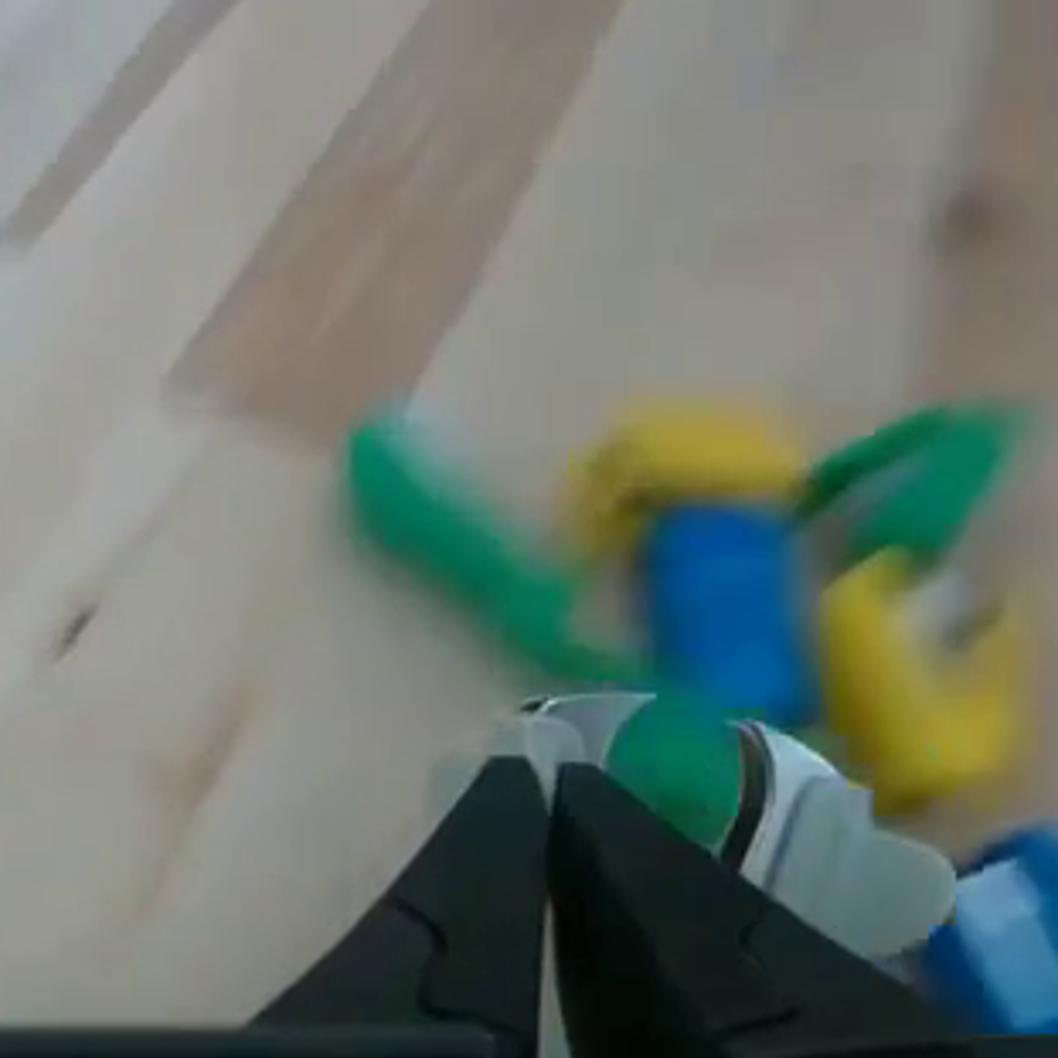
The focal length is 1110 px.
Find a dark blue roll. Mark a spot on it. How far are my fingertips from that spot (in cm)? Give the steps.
Where the fingertips would meet: at (548, 804), depth ≈ 10.9 cm
Dark blue roll: at (722, 580), depth ≈ 17.0 cm
Forward = object depth - fingertip depth = 17.0 - 10.9 = 6.1 cm
Right of the fingertips ≈ 3.3 cm
Down from the fingertips ≈ -2.4 cm
Straight-line distance = √(forward² + right² + down²) = √(6.1² + 3.3² + (-2.4)²) = 7.3 cm
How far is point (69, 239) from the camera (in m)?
0.230
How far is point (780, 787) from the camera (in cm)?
12.7
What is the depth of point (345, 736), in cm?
17.5
